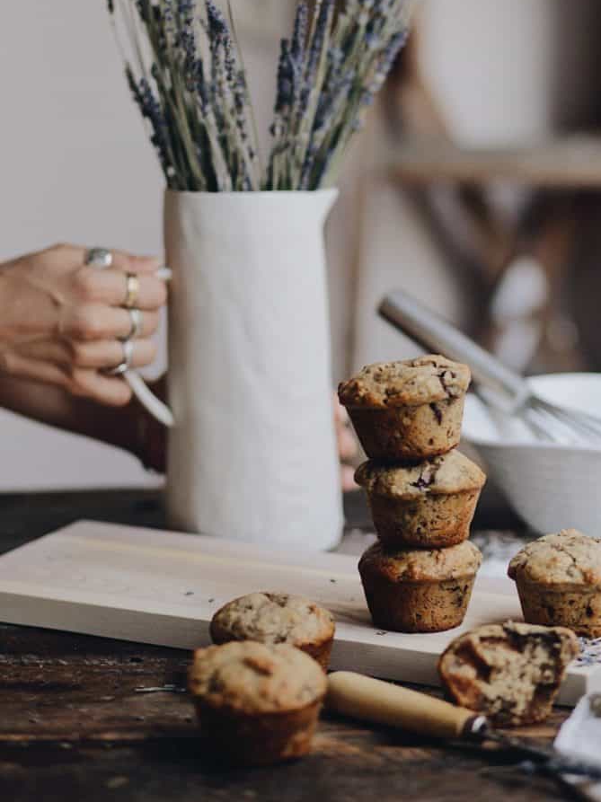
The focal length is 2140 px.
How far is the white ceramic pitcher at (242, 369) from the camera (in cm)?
122.3
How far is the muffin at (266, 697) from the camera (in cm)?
94.5
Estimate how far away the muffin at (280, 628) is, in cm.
102.3
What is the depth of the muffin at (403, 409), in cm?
106.1
